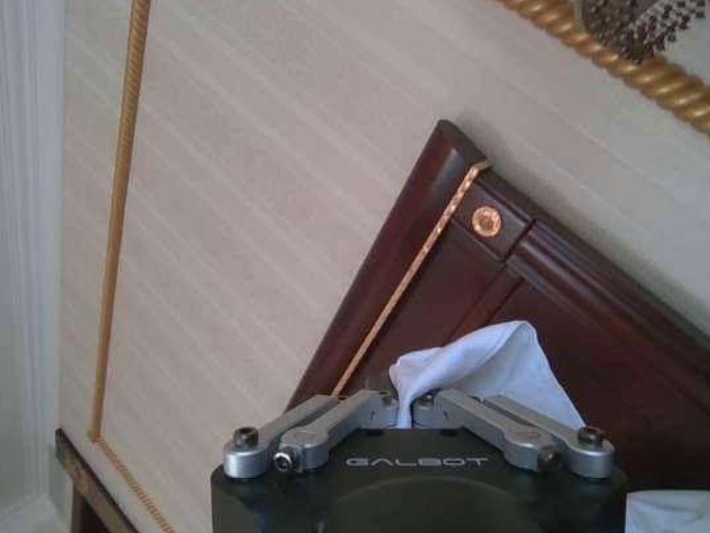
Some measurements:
### How far is point [689, 165] from where the picture was taken?
(A) 276 millimeters
(B) 127 millimeters
A

### Less than 200 millimeters from the camera: is that where point [613, 219] is?
(A) No
(B) Yes
A

### Give the depth of point [598, 190] relative to the camera.
(A) 307 millimeters
(B) 587 millimeters
(C) 160 millimeters
A

### how far away is point [637, 202] from the camera in this shot
(A) 203 millimeters
(B) 297 millimeters
B

